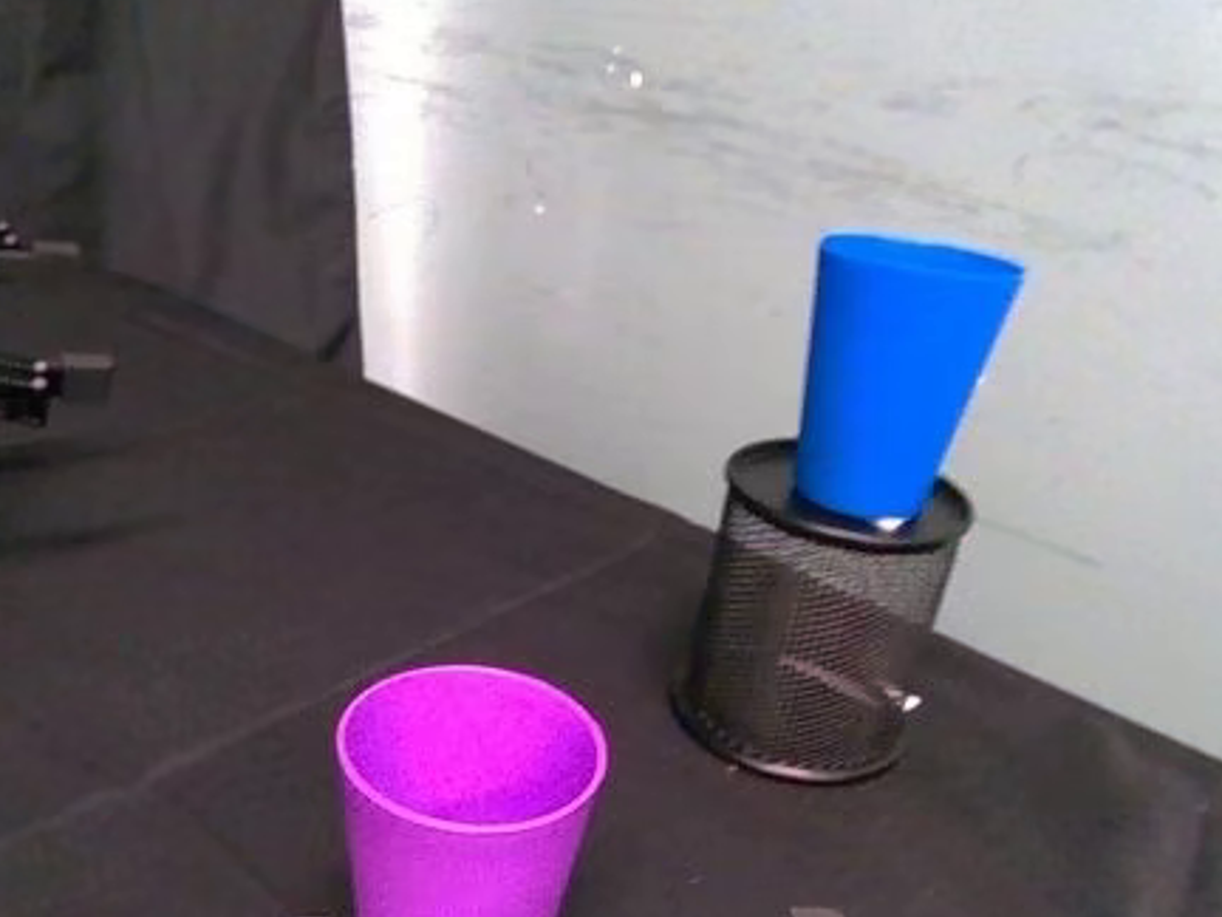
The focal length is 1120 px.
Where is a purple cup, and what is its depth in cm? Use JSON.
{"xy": [470, 759], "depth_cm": 30.2}
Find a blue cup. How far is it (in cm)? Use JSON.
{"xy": [912, 312], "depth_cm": 32.6}
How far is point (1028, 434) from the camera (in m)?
0.704
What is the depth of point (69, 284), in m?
0.857
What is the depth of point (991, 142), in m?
0.670
